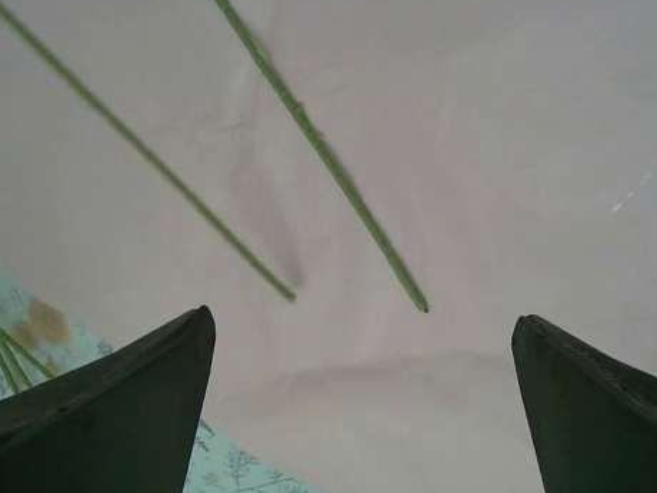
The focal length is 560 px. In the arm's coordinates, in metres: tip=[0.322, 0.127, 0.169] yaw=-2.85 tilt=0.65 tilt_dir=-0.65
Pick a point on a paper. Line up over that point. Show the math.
Paper: at (567, 106)
Going straight down, the gripper lands at: (493, 193)
Offset right in the picture ≈ 0.031 m
Offset up in the picture ≈ 0.044 m
Picture right, in the arm's axes = (cos(yaw), sin(yaw)) = (cos(-2.85), sin(-2.85)) = (-0.958, -0.287)
Picture up, in the arm's axes = (-sin(yaw), cos(yaw)) = (0.287, -0.958)
Move = offset right · picture right + offset up · picture up = 0.031 · (-0.958, -0.287) + 0.044 · (0.287, -0.958) = (-0.017, -0.051) m
New position = tip + move = (0.322, 0.127) + (-0.017, -0.051) = (0.305, 0.076) m
Length of the move = √((-0.017)² + (-0.051)²) = 0.054 m
Lined up already (within 0.02 m)? 0.054 ≥ 0.02, so no
